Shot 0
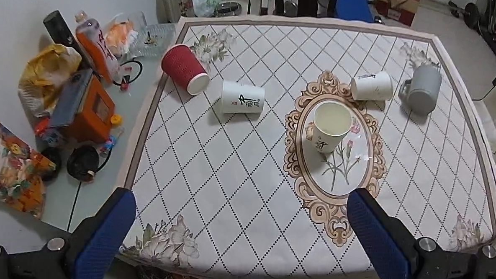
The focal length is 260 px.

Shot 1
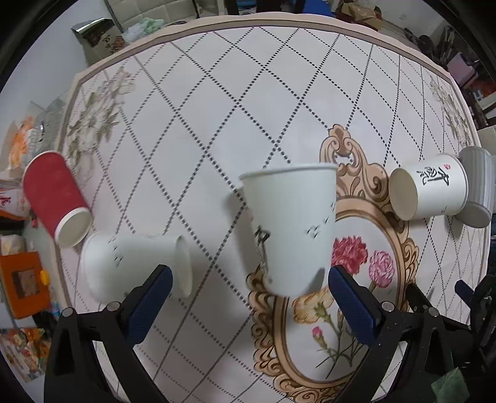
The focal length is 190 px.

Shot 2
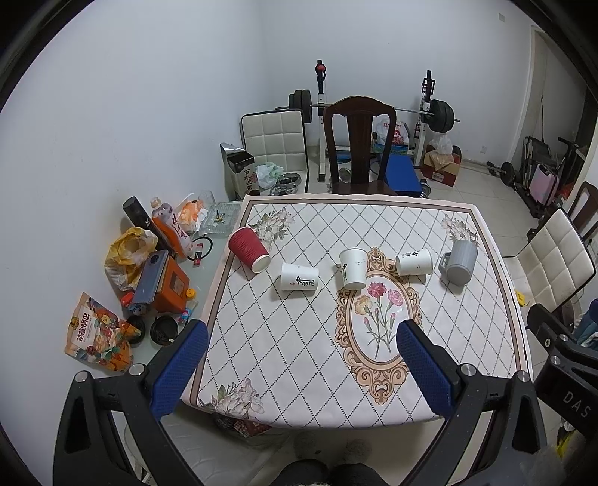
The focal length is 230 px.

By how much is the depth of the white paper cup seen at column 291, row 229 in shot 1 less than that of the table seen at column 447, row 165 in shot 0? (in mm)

324 mm

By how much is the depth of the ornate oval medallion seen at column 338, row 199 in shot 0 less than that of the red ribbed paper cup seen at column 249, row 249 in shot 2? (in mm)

157 mm

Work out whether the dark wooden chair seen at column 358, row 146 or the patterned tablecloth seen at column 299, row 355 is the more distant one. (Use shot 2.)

The dark wooden chair

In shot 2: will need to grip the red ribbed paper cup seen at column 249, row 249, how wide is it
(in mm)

77 mm

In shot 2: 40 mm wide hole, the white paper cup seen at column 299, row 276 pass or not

Nope

